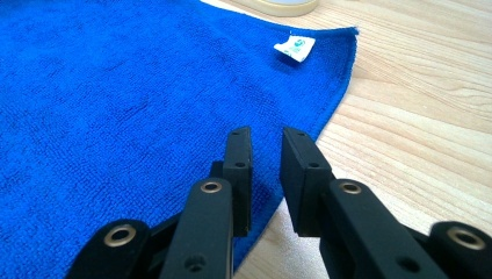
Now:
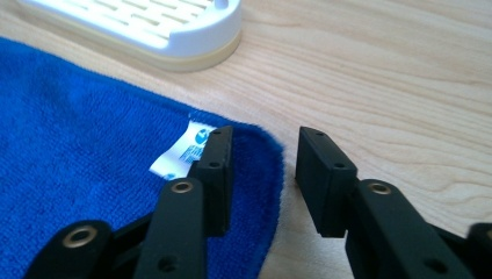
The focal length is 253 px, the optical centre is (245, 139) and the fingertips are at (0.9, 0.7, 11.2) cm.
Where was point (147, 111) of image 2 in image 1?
[261, 30]
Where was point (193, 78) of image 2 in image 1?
[288, 20]
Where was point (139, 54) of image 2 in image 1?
[253, 1]
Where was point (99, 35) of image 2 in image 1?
out of view
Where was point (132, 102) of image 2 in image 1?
[251, 25]
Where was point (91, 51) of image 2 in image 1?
out of view
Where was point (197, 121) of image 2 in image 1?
[296, 35]
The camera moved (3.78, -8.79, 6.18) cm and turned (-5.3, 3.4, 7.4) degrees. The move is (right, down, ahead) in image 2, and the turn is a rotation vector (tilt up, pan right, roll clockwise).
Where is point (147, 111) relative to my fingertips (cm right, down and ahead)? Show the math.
Same point in image 1: (261, 30)
Lens distortion: small
Corrected for the turn = (261, 30) rotated by (5.3, -3.4, -7.4) degrees = (230, 1)
Parallax in y = 1 - 111 = -110 px
Pixels from centre = 1 - 139 = -138 px
Depth = (focal length * move down - pixels from centre * move ahead) / parallax = (253 * (-8.79) - (-138) * 6.18) / (-110) = (-2223.87 - (-852.84)) / (-110) = -1371.03 / (-110) = 12.5 cm
Right of the camera = (x - centre x) * depth / focal length = (147 - 245) * 12.5 / 253 = -4.8 cm
Down from the camera = (y - centre y) * depth / focal length = (111 - 139) * 12.5 / 253 = -1.4 cm
From the fingertips = (right, down, depth) - fingertips = (-4.8, -1.4, 12.5) - (0.9, 0.7, 11.2) = (-5.7, -2.1, 1.3) cm
Would the fingertips close on that exact spot? no
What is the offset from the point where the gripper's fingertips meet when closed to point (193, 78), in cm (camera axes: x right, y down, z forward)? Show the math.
Same point in image 1: (288, 20)
Lens distortion: small
Corrected for the turn = (288, 20) rotated by (5.3, -3.4, -7.4) degrees = (257, -13)
Parallax in y = -13 - 78 = -91 px
Pixels from centre = -13 - 139 = -152 px
Depth = (focal length * move down - pixels from centre * move ahead) / parallax = (253 * (-8.79) - (-152) * 6.18) / (-91) = (-2223.87 - (-939.36)) / (-91) = -1284.51 / (-91) = 14.1 cm
Right of the camera = (x - centre x) * depth / focal length = (193 - 245) * 14.1 / 253 = -2.9 cm
Down from the camera = (y - centre y) * depth / focal length = (78 - 139) * 14.1 / 253 = -3.4 cm
From the fingertips = (right, down, depth) - fingertips = (-2.9, -3.4, 14.1) - (0.9, 0.7, 11.2) = (-3.8, -4.1, 2.9) cm
Would the fingertips close on that exact spot? no
